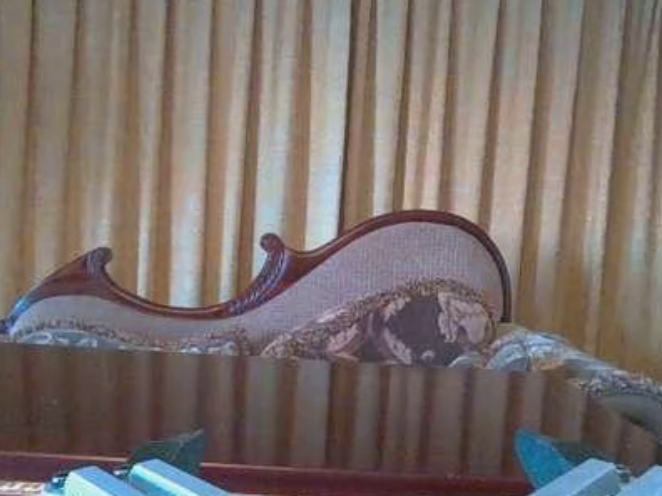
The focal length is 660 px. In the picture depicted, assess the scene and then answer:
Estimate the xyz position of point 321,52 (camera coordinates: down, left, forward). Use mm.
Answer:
(-781, 35, 2677)

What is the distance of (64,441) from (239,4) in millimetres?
2369

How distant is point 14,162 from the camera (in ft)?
8.718

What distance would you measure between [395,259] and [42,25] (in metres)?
1.713

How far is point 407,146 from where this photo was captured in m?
2.758

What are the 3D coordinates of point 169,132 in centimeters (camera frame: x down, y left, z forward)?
(-46.4, 64.9, 267.6)

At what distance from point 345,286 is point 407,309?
0.905 feet

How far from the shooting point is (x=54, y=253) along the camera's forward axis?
8.802 feet

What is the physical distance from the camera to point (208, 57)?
2.665 meters

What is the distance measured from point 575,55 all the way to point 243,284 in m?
1.669

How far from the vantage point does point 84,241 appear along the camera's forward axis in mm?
2674

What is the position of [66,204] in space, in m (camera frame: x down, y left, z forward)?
(-0.176, 1.076, 2.674)

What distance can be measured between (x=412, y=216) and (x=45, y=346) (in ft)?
4.669

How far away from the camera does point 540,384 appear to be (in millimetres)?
930

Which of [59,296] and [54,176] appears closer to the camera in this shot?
[59,296]

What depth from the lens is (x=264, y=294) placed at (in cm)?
217.9

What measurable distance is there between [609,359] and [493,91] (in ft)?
4.080

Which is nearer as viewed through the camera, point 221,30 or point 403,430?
point 403,430

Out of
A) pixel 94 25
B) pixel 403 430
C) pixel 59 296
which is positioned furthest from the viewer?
pixel 94 25

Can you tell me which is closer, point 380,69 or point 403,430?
point 403,430

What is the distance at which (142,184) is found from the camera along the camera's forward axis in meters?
2.676

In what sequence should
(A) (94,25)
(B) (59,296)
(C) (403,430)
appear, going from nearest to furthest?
(C) (403,430)
(B) (59,296)
(A) (94,25)

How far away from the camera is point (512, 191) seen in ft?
9.038
